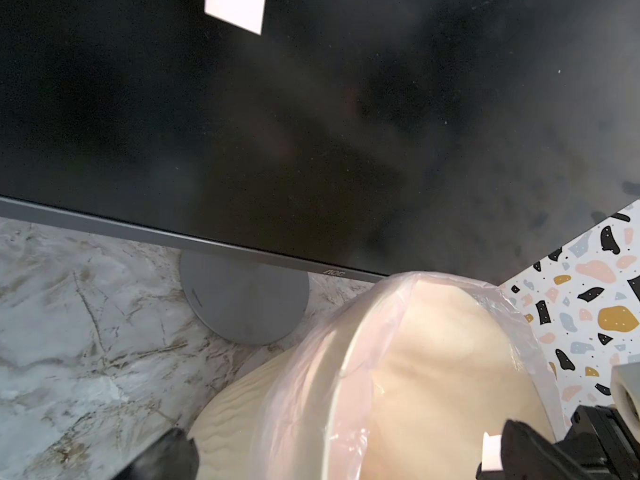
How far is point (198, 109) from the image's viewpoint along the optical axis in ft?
0.56

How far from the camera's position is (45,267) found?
35.8 centimetres

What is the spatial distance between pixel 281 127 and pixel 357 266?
0.17 metres

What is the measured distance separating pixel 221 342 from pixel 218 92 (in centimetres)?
33.1

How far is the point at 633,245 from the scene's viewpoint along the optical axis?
570mm

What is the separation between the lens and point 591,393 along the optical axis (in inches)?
23.44

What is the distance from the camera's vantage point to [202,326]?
41.7cm

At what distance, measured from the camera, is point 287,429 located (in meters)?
0.15

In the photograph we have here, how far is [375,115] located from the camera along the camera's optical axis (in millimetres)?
190

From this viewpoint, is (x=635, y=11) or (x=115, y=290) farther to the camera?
(x=115, y=290)

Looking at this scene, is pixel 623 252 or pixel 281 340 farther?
pixel 623 252

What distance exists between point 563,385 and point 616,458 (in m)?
0.60

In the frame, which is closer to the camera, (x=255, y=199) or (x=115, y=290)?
(x=255, y=199)

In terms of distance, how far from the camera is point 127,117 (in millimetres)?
167

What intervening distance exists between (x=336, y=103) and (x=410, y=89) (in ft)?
0.14

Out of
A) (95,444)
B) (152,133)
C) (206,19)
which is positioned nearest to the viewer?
(206,19)

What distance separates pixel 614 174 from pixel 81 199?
442 millimetres

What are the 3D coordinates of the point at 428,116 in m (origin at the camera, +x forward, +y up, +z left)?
(0.197, 0.072, -0.069)

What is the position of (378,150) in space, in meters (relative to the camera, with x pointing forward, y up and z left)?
(0.211, 0.055, -0.040)

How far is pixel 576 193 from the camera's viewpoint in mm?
303

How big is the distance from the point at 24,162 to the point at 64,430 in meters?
0.26

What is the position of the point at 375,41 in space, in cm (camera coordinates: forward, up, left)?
(15.7, 9.0, -2.8)

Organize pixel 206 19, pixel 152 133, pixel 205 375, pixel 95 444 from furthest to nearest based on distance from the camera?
pixel 205 375, pixel 95 444, pixel 152 133, pixel 206 19
